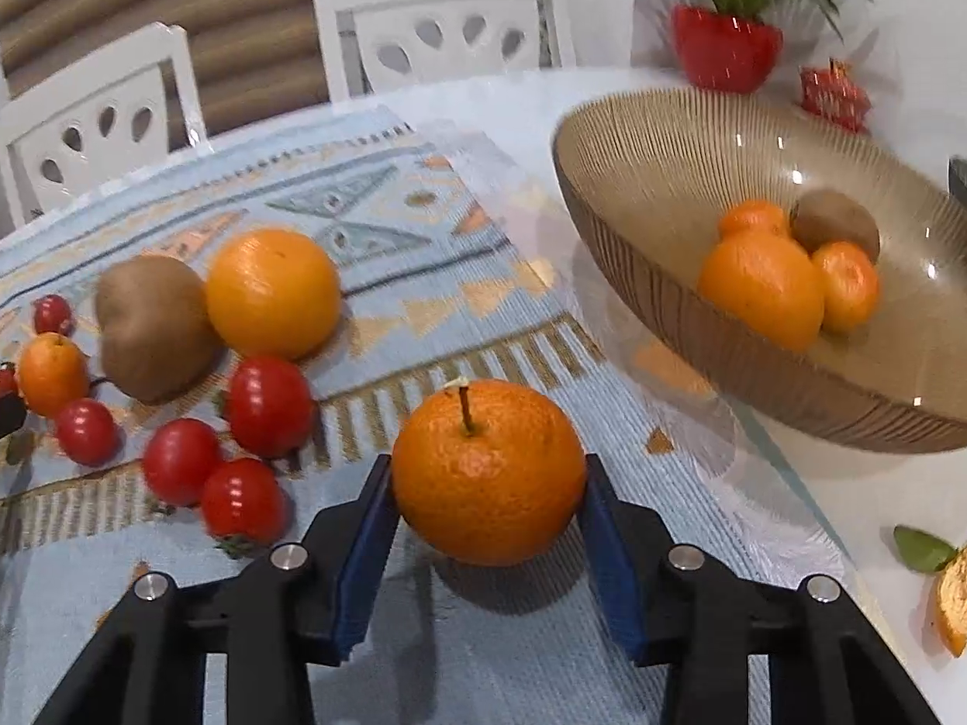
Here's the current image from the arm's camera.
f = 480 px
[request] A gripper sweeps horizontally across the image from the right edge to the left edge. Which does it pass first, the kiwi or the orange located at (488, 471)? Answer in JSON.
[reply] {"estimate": "the kiwi"}
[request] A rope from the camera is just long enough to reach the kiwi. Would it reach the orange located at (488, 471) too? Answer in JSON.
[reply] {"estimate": "yes"}
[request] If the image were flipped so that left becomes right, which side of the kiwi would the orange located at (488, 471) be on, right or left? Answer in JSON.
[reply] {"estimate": "right"}
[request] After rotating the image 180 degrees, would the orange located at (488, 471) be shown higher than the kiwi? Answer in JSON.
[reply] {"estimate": "yes"}
